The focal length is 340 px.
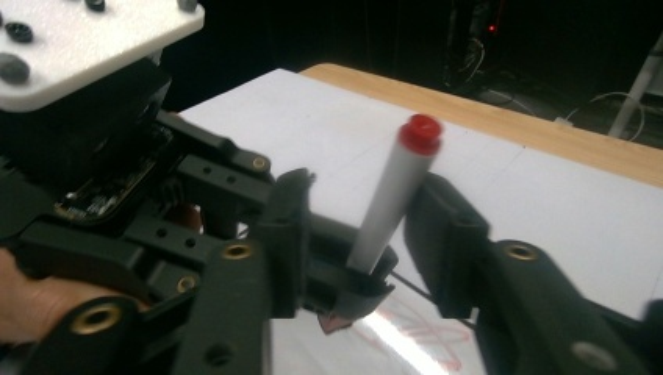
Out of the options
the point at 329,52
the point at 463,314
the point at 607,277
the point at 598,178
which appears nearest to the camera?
the point at 463,314

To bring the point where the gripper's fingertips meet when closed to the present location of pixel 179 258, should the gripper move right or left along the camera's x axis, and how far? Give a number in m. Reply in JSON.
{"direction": "left", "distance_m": 0.057}

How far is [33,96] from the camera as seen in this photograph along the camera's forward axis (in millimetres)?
80

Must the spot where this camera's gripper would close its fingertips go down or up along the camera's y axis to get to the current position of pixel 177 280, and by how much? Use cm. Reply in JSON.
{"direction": "down", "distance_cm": 2.3}

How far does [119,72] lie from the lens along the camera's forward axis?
110 millimetres

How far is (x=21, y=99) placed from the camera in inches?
3.08

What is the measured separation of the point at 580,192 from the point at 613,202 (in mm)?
22

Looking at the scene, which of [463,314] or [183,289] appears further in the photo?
[183,289]

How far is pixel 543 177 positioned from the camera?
29.9 centimetres

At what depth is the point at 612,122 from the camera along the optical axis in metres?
1.418

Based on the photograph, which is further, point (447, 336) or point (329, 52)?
point (329, 52)

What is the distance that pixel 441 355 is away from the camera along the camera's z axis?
0.188m

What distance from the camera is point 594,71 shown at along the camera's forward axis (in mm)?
1411

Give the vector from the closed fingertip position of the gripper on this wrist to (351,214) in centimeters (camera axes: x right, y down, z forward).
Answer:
(0.8, 1.7, 17.4)

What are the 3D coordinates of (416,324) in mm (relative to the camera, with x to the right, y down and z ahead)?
(51, 82, 203)

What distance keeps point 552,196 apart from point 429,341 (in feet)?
0.569

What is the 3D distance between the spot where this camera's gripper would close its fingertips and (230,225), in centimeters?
6.2

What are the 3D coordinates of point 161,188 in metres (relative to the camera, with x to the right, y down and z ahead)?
(-0.064, 0.000, 0.128)

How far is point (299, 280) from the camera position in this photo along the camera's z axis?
0.076 meters

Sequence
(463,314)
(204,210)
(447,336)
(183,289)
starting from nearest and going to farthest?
(463,314)
(183,289)
(204,210)
(447,336)

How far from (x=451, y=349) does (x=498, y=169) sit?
0.185m

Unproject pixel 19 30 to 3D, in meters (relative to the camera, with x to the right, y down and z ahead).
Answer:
(-0.075, -0.038, 0.082)

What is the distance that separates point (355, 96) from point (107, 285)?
15.78 inches

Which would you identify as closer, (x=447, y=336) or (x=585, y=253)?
(x=447, y=336)

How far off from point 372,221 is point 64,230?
0.302 ft

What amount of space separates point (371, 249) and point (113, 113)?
0.093m

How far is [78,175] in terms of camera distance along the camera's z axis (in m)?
0.106
